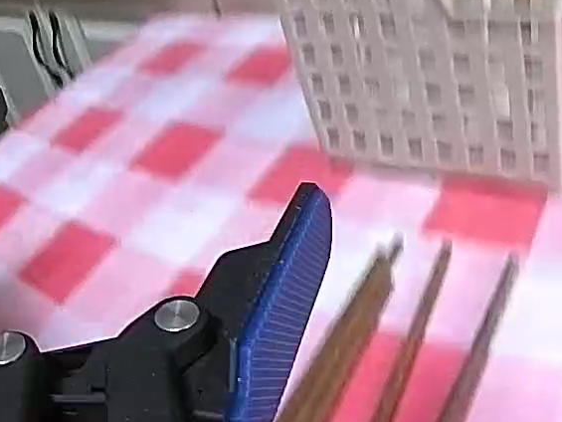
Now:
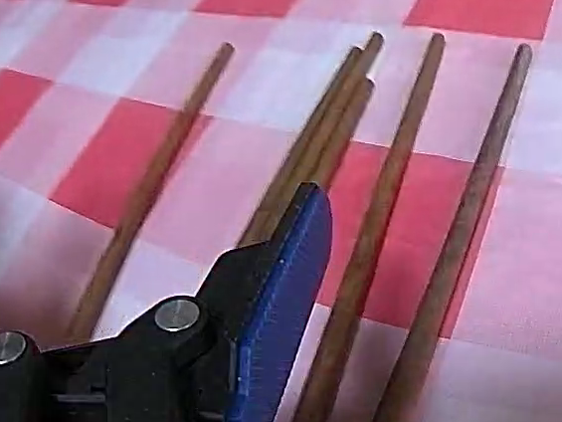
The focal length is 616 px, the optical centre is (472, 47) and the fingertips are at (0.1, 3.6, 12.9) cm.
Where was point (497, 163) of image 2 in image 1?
[487, 345]
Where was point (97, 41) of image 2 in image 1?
[157, 211]
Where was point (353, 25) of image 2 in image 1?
[379, 226]
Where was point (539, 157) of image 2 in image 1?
[519, 345]
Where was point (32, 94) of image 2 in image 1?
[99, 250]
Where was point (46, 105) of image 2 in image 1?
[113, 263]
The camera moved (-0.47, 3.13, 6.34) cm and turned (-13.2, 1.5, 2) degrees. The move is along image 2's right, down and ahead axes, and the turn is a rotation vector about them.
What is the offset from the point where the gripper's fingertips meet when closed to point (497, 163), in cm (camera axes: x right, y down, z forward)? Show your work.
Match in image 1: (487, 345)
Lens distortion: too large to triangulate
Estimated depth ≈ 18.6 cm
Right of the camera = (x − centre x) × depth ÷ focal length = (497 − 472) × 18.6 ÷ 616 = 0.8 cm
Down from the camera = (y − centre y) × depth ÷ focal length = (163 − 47) × 18.6 ÷ 616 = 3.5 cm
Offset = (right, down, depth) − fingertips = (0.8, 3.5, 18.6) − (0.1, 3.6, 12.9) = (0.7, -0.1, 5.7) cm
Is that point where the fingertips would close? no
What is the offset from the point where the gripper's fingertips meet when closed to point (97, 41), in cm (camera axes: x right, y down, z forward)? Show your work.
Match in image 1: (157, 211)
Lens distortion: too large to triangulate
Estimated depth ≈ 26.9 cm
Right of the camera ≈ -18.9 cm
Down from the camera ≈ -0.3 cm
Offset = (right, down, depth) − fingertips = (-18.9, -0.3, 26.9) − (0.1, 3.6, 12.9) = (-19.0, -3.9, 14.0) cm
Is that point where the fingertips would close? no
